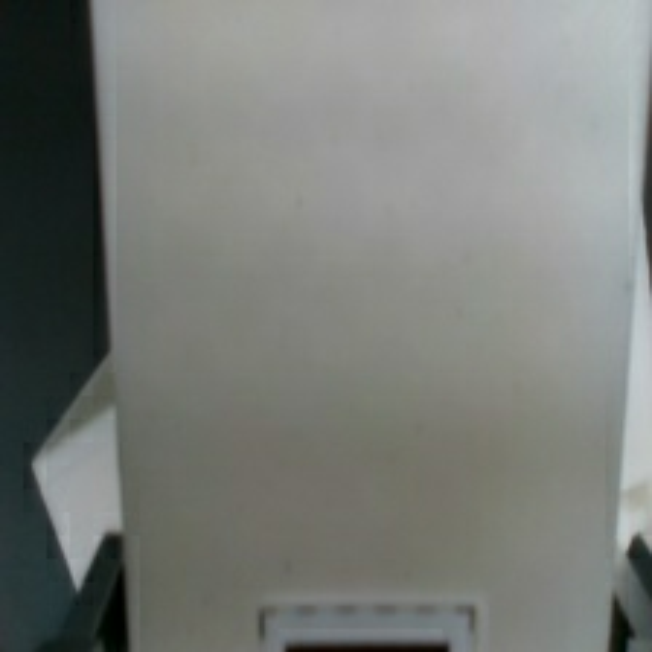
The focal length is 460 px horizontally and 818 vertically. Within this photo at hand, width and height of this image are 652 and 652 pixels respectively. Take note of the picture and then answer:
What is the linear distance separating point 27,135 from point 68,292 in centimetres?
4.5

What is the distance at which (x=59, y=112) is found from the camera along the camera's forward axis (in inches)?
8.46

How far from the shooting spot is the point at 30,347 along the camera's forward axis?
0.235 meters

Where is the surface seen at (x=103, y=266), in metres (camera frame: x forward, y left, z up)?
(0.227, 0.112, 0.015)

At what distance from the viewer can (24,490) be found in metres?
0.249

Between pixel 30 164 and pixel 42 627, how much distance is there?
0.149 m

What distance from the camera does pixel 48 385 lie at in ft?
0.781

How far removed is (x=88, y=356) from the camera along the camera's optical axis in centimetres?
23.5

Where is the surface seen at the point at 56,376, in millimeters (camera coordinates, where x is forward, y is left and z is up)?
(237, 141, -16)

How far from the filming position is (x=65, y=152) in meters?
0.218

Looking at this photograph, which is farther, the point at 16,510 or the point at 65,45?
the point at 16,510

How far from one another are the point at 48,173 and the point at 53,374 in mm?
58

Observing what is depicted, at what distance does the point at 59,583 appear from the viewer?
0.849ft

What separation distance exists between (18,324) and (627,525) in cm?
31.5

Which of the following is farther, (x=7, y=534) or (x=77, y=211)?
(x=7, y=534)

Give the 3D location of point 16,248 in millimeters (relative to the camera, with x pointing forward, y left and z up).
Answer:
(226, 155, 20)

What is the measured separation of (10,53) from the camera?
211 millimetres

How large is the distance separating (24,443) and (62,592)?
5.3cm

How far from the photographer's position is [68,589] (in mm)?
259

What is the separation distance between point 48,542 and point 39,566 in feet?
0.036

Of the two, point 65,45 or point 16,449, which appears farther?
point 16,449
